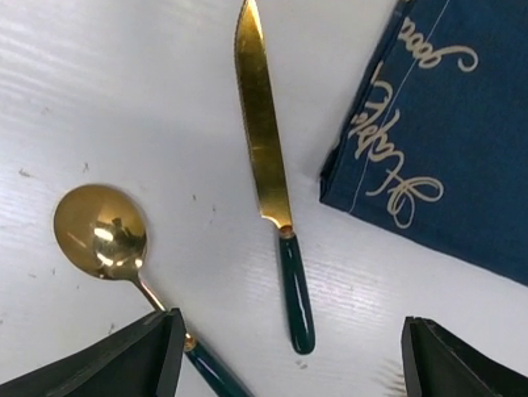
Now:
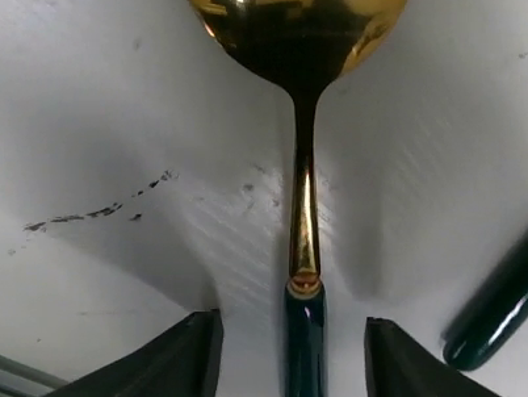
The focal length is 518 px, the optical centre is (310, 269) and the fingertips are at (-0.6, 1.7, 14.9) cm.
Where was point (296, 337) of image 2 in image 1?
[205, 370]
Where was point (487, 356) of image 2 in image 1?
[312, 334]
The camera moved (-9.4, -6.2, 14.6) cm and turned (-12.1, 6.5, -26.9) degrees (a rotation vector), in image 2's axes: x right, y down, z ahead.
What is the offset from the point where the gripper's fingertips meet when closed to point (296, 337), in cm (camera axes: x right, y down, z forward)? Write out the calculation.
In image 1: (205, 370)
Lens distortion: small
Corrected for the turn = (205, 370) rotated by (12.1, -6.5, 26.9) degrees = (135, 191)
Shift in x = 135 − 296 = -161 px
Pixels from centre = 135 − 310 = -175 px
Depth = (focal length × move right − pixels from centre × move ahead) / shift = (518 × (-9.4) − (-175) × 14.6) / (-161) = (-4869.2 − (-2555)) / (-161) = -2314.2 / (-161) = 14.4 cm
Right of the camera = (x − centre x) × depth / focal length = (296 − 310) × 14.4 / 518 = -0.4 cm
Down from the camera = (y − centre y) × depth / focal length = (337 − 269) × 14.4 / 518 = 1.9 cm
Offset = (right, down, depth) − fingertips = (-0.4, 1.9, 14.4) − (-0.6, 1.7, 14.9) = (0.2, 0.2, -0.5) cm
If I closed now, would that point be between the fingertips? yes
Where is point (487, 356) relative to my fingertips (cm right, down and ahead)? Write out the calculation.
In image 1: (312, 334)
Lens distortion: small
Corrected for the turn = (312, 334) rotated by (12.1, -6.5, 26.9) degrees = (251, 208)
Shift in x = 251 − 487 = -236 px
Pixels from centre = 251 − 310 = -59 px
Depth = (focal length × move right − pixels from centre × move ahead) / shift = (518 × (-9.4) − (-59) × 14.6) / (-236) = (-4869.2 − (-861.4)) / (-236) = -4007.8 / (-236) = 17.0 cm
Right of the camera = (x − centre x) × depth / focal length = (487 − 310) × 17.0 / 518 = 5.8 cm
Down from the camera = (y − centre y) × depth / focal length = (356 − 269) × 17.0 / 518 = 2.9 cm
Offset = (right, down, depth) − fingertips = (5.8, 2.9, 17.0) − (-0.6, 1.7, 14.9) = (6.4, 1.2, 2.1) cm
If I closed now, would that point be between the fingertips? no
